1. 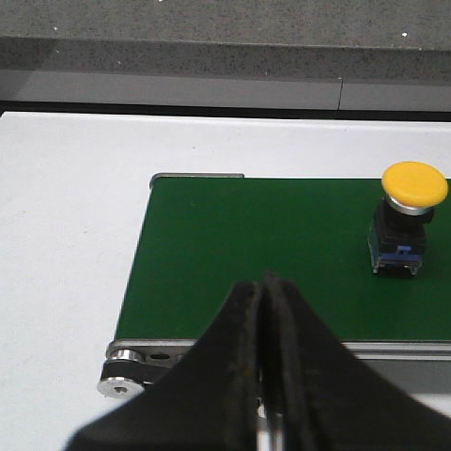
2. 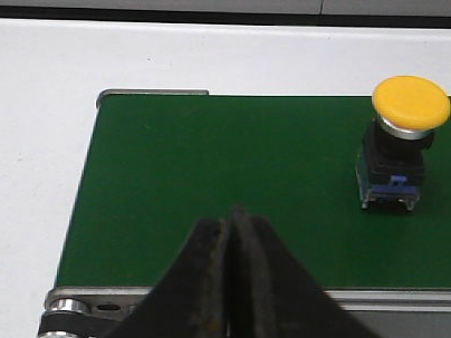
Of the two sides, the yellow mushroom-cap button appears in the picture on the right.
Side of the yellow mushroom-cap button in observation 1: right.
